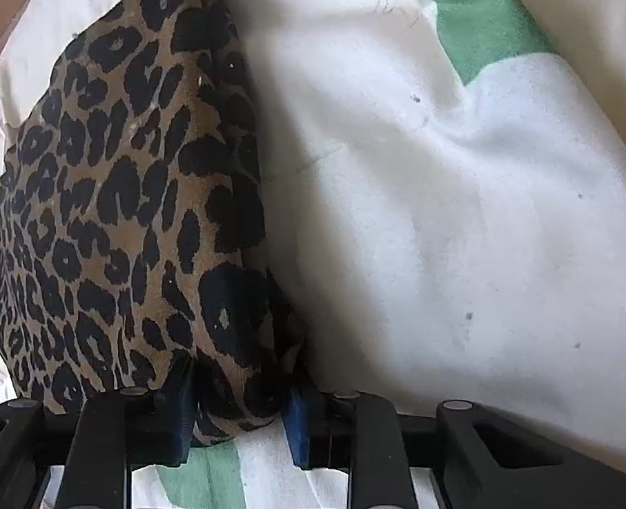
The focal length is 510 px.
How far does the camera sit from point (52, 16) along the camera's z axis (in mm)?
339

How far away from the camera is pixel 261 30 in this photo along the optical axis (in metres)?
0.162

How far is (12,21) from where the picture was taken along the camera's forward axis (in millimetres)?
519

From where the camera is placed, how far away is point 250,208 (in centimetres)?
14.1

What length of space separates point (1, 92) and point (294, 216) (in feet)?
1.338

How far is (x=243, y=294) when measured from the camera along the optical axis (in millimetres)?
131

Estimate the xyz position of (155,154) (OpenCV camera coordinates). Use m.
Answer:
(-0.048, -0.031, 0.152)

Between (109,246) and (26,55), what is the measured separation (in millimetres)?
322

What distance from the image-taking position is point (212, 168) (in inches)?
5.41

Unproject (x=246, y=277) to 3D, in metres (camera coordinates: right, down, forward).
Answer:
(-0.017, 0.006, 0.134)

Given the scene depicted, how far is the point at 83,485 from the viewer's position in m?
0.060

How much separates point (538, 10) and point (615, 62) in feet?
0.079

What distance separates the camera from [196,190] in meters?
0.136

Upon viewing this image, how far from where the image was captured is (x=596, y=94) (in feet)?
0.333

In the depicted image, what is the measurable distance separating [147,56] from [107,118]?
0.030 m

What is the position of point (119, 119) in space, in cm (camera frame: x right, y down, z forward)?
(-6.8, -4.8, 17.0)

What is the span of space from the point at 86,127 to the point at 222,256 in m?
0.100
